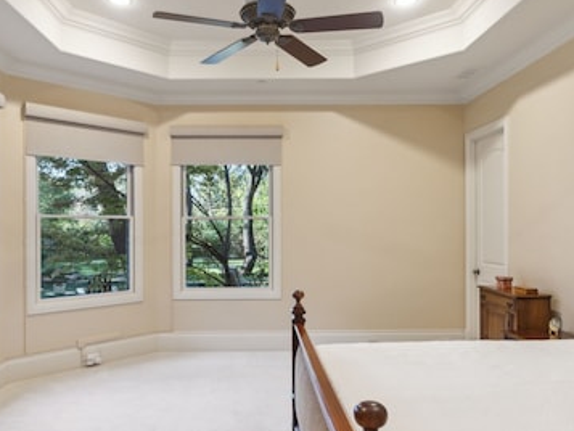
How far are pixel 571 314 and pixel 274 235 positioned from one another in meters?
2.69

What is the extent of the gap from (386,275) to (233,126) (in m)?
2.21

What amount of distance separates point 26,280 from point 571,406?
156 inches

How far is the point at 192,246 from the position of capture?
4973 mm

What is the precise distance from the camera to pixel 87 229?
4432 millimetres

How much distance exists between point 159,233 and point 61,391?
176 cm

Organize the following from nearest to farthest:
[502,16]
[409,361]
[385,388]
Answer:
[385,388], [409,361], [502,16]

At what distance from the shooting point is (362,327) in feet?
16.3

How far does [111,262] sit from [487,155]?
3.80 metres

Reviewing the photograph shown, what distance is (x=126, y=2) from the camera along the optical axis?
363 cm

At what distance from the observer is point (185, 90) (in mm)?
4777

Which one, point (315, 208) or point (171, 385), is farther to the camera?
point (315, 208)

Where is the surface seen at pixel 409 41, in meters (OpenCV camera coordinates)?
(1.03, -1.48, 4.18)

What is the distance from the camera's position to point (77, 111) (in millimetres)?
4268

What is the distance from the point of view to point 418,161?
5.02 meters

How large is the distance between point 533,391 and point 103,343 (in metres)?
3.77

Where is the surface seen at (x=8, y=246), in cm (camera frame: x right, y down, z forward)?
(-232, 27, 386)

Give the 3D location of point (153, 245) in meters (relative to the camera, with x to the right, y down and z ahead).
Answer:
(-1.37, 0.31, 4.80)

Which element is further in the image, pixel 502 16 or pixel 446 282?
pixel 446 282

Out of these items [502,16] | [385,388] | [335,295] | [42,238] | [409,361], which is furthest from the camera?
[335,295]

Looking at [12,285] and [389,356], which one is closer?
[389,356]

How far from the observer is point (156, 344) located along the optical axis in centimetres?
479

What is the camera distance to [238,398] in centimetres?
355
